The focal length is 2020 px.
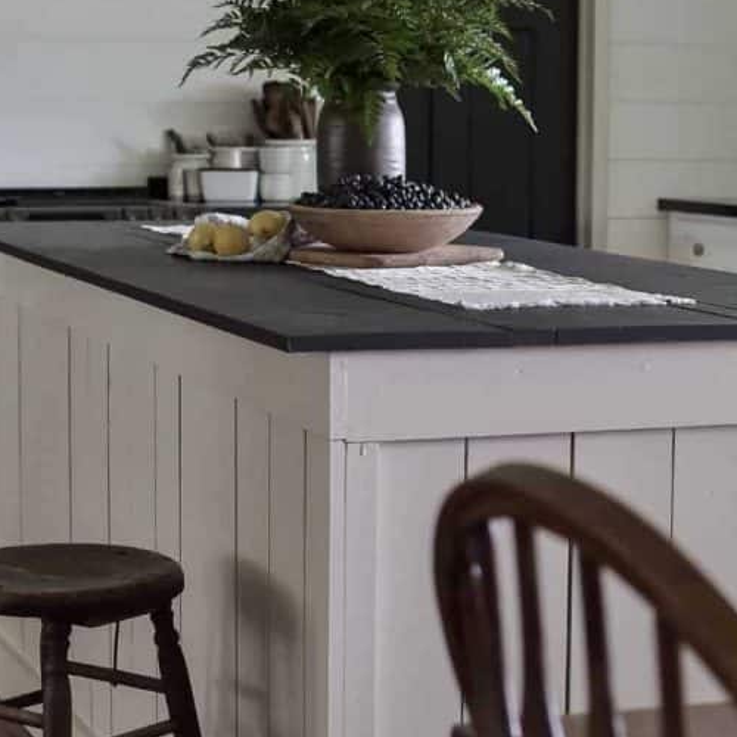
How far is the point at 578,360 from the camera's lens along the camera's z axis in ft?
7.51

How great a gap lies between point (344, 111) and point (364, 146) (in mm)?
70

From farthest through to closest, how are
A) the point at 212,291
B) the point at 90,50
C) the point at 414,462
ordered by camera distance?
the point at 90,50 > the point at 212,291 > the point at 414,462

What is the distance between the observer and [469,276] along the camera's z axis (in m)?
2.94

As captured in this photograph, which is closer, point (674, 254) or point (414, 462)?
point (414, 462)

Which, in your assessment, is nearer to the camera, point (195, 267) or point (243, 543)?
point (243, 543)

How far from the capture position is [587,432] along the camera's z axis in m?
2.33

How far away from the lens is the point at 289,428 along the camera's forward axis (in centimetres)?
239

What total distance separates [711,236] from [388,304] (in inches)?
128

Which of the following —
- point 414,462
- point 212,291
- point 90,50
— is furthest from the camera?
point 90,50

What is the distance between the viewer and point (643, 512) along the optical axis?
92.7 inches

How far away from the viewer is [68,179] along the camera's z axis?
546 centimetres

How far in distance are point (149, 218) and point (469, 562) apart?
4.02 meters

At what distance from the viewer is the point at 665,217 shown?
589 cm

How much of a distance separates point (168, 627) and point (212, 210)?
261cm

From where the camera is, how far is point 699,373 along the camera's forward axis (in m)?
2.35

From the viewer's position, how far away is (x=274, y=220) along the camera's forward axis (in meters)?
3.29

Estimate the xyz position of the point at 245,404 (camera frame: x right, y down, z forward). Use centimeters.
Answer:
(-16, 5, 257)

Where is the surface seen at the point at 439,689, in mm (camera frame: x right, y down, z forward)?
(81, 364, 2301)

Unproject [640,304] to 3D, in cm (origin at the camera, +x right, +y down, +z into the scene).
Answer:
(34, -8, 251)

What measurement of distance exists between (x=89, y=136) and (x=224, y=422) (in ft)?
9.65

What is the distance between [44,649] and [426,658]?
497 mm
